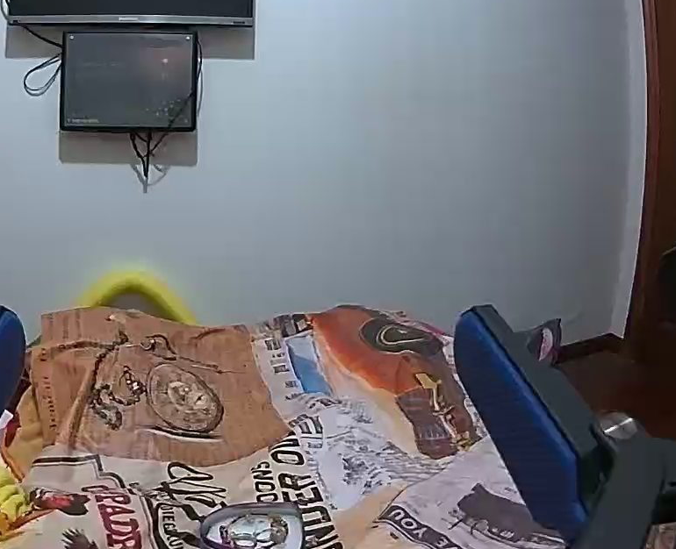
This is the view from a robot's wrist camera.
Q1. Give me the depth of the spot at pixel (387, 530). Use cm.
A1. 46.9 centimetres

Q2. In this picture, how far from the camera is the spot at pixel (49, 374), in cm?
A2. 71.4 centimetres

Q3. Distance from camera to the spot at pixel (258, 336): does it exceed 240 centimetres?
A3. no

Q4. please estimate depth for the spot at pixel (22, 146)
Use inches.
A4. 53.0 inches

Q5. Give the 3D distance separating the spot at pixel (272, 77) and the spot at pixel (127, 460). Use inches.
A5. 48.5 inches

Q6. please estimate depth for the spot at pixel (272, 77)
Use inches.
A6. 60.9 inches

